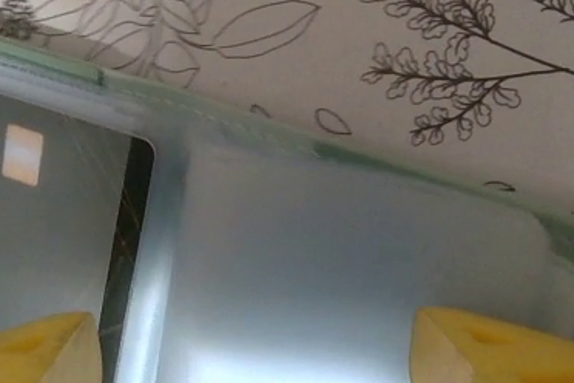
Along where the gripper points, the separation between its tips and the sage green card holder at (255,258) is 0.015 metres.
